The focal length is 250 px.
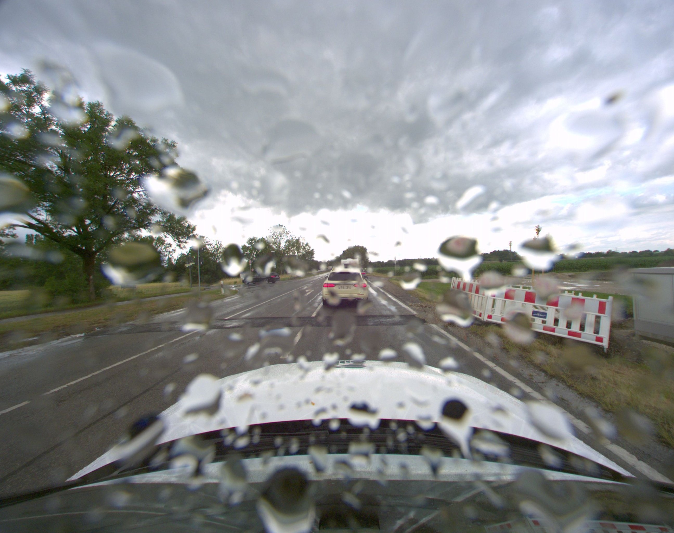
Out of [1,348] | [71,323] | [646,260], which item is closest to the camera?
[1,348]

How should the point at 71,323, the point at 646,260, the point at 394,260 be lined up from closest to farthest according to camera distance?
1. the point at 71,323
2. the point at 394,260
3. the point at 646,260

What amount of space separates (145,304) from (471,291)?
52.0 feet

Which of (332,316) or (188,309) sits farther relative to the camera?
(188,309)

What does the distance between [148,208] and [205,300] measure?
11.2 metres

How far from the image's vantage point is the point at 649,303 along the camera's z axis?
7.53 metres

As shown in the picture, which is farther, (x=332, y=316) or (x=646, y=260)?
(x=646, y=260)

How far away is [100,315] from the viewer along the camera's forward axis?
1053cm

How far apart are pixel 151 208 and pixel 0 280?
63.9 m

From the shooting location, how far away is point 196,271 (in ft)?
185

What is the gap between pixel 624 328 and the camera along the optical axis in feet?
29.8

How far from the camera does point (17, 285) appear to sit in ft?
175

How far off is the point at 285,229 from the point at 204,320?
165 ft

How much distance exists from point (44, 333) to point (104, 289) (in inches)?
468

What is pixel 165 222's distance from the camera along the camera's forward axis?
23.1 meters

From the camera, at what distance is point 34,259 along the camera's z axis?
167 ft

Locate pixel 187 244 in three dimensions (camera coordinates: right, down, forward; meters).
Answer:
(-12.98, -1.70, 21.17)

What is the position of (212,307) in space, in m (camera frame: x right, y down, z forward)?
(-5.69, 1.84, 11.08)

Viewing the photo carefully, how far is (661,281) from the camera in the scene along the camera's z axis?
23.7 ft

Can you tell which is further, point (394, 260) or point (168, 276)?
point (168, 276)

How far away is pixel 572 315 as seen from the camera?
8.44 meters

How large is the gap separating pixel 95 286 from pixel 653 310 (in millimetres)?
27237

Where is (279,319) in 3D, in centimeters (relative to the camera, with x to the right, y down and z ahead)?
(-184, 161, 751)
